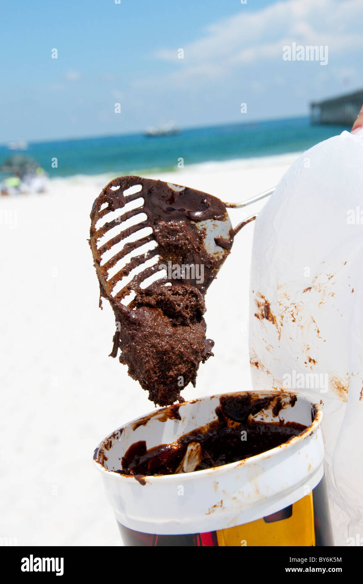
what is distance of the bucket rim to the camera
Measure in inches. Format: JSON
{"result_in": 19.2}

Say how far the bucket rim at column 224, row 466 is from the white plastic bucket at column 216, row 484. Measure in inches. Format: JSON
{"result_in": 0.5}

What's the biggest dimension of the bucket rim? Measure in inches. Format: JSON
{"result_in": 6.2}

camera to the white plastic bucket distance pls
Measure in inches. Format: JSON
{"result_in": 19.2}

